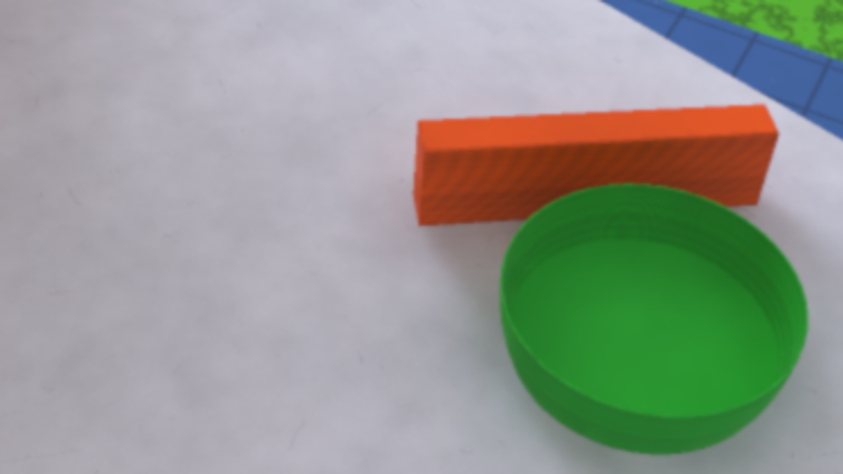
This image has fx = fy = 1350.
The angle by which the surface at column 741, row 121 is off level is 1 deg.
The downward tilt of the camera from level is 46 deg.
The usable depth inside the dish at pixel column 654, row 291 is 1 inch.
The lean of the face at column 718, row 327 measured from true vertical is 90 deg.
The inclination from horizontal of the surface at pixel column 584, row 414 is 81 deg.
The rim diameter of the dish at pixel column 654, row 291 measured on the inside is 5 inches.
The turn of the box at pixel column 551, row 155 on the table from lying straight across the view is 8 deg.
